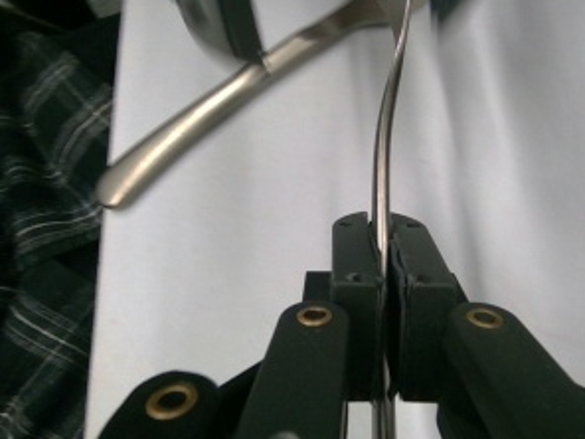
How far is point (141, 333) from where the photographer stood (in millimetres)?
159

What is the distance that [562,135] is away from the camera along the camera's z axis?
0.136m

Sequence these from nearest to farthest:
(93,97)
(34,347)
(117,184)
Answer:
(117,184)
(34,347)
(93,97)

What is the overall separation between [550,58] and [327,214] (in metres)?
0.098

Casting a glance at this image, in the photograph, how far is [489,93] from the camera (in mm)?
148

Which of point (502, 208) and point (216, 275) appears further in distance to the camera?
point (216, 275)

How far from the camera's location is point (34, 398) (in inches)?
10.02

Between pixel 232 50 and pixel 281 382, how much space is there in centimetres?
5.9

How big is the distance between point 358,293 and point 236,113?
121 millimetres

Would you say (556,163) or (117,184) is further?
(117,184)

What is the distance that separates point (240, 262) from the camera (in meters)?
0.156

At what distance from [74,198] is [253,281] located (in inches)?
7.62

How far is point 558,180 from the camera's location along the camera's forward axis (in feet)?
0.433

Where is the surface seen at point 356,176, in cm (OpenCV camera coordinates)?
(2.3, -1.5, 15.3)

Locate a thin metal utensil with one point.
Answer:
(386, 127)

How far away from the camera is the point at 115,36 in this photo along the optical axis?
30.0 cm

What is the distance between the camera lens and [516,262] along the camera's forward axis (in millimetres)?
129

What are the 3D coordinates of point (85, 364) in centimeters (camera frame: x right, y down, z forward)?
(-12.3, 8.7, 26.9)
